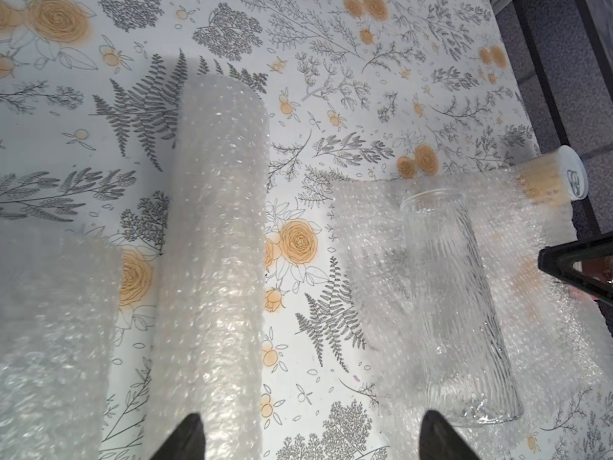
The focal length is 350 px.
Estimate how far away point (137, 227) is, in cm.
26.1
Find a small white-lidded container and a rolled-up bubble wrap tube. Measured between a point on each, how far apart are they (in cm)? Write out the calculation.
Small white-lidded container: pixel (571, 179), depth ~ 48.2 cm
Rolled-up bubble wrap tube: pixel (216, 245), depth ~ 22.2 cm
Difference across the image ~ 43.5 cm
Depth difference = 48.2 - 22.2 = 26.0 cm
Distance = sqrt(difference across the image**2 + depth difference**2) = sqrt(43.5**2 + 26.0**2) = 50.7 cm
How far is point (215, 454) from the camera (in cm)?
19.4
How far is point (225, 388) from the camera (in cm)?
20.4
